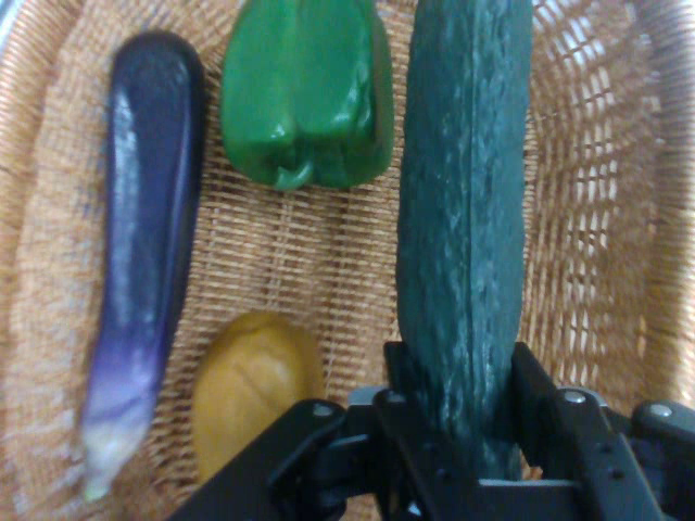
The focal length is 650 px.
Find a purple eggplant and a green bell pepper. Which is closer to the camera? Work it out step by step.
Purple eggplant: at (155, 97), depth ≈ 27.5 cm
Green bell pepper: at (307, 102), depth ≈ 24.6 cm
Compare the depths: 24.6 < 27.5
Answer: green bell pepper
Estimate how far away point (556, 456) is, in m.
0.123
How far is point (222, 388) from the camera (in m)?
0.245
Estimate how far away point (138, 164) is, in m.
0.274
